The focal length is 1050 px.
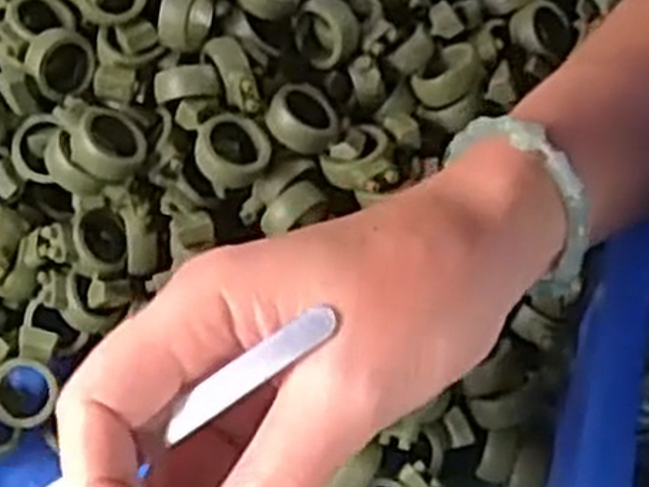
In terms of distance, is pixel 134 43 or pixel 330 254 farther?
pixel 134 43

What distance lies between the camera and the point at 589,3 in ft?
1.423

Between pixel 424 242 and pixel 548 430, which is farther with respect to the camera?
pixel 548 430

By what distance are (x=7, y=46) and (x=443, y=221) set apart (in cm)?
19.2

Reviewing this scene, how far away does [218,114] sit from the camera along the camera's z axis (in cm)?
38.0

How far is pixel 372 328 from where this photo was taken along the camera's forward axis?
260 mm

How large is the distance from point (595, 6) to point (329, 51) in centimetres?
11.0

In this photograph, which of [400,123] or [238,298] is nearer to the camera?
[238,298]

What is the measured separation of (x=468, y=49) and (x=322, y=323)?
0.177 metres

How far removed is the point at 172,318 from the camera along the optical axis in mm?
262

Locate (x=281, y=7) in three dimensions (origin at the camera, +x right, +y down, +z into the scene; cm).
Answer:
(-1.7, -8.7, 39.1)

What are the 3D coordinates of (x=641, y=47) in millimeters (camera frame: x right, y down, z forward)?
(96, -60, 331)

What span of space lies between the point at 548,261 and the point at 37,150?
0.195 metres

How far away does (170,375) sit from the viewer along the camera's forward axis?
26.2 centimetres

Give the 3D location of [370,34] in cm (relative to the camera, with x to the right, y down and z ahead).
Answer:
(1.7, -7.9, 40.3)

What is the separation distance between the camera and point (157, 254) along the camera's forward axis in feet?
1.285

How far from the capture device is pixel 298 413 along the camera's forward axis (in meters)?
0.256

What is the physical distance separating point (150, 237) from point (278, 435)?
0.152m

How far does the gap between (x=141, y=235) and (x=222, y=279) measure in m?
0.129

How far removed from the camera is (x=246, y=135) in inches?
15.17

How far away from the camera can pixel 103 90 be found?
379 mm
